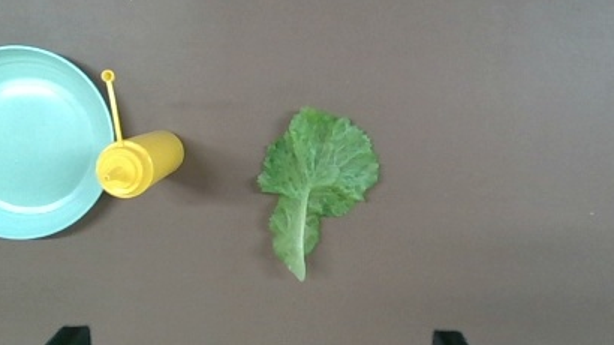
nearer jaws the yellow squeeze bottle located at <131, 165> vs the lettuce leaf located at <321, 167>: The yellow squeeze bottle.
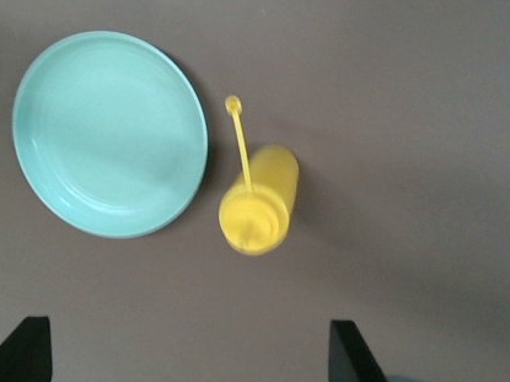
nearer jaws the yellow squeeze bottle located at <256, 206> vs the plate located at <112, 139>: The yellow squeeze bottle.
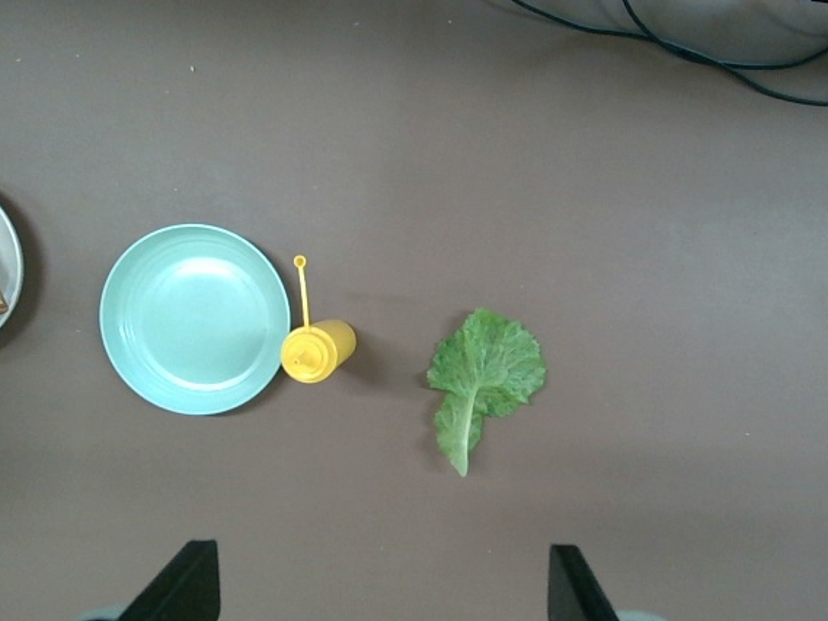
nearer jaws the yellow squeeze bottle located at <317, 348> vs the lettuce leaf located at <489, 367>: The yellow squeeze bottle.
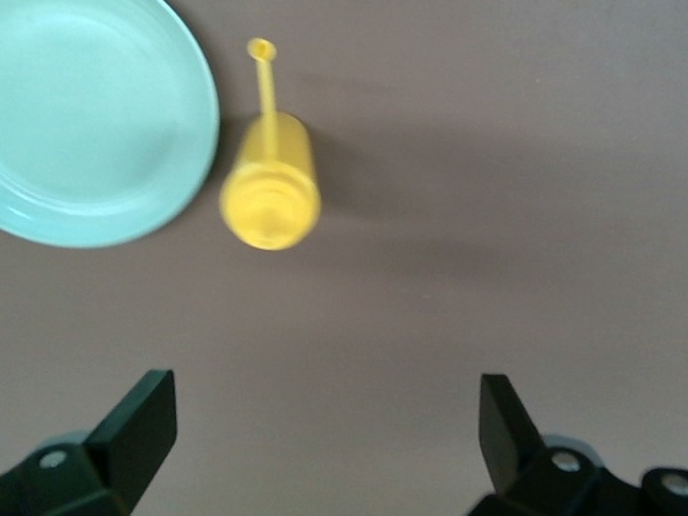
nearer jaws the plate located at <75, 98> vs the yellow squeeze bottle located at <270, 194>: The yellow squeeze bottle.
